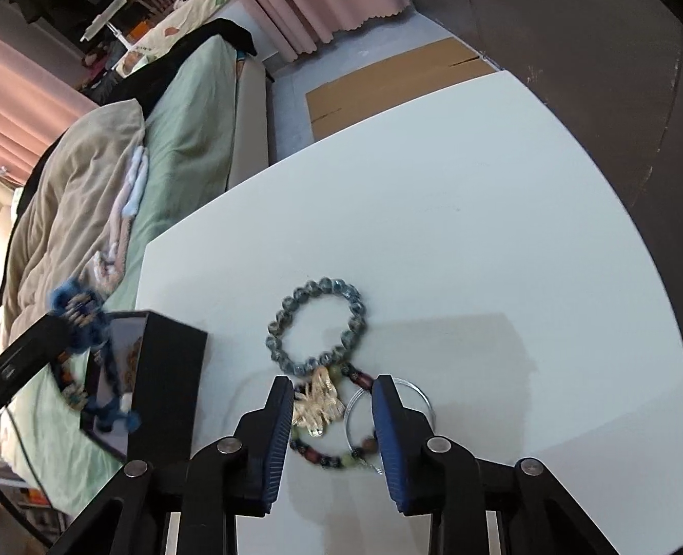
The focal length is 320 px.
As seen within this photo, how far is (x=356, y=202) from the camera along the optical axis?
8.70 inches

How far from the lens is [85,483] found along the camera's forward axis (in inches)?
9.66

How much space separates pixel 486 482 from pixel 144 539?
0.263 feet

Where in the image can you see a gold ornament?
[317,404]

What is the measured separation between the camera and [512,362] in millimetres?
137

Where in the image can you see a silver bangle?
(409, 384)

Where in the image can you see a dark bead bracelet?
[325, 458]

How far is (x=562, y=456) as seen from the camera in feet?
0.343

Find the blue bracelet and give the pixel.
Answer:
(81, 312)

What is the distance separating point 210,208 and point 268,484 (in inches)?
11.77

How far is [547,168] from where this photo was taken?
0.534ft

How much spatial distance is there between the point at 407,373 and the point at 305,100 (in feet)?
4.188

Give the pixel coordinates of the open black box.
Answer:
(171, 379)

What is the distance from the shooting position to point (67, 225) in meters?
0.433

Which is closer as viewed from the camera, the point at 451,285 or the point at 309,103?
the point at 451,285

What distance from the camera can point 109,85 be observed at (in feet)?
3.819

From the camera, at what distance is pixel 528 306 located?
143mm

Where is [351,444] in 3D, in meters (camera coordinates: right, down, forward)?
(0.006, 0.090, 0.156)

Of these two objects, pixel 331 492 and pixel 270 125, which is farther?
pixel 270 125

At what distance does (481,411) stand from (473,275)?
0.237 feet

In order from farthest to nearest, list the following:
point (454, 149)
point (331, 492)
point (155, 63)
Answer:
point (155, 63) → point (454, 149) → point (331, 492)

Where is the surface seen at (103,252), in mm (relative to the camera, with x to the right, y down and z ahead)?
(-352, -45, 374)

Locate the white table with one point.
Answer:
(479, 209)
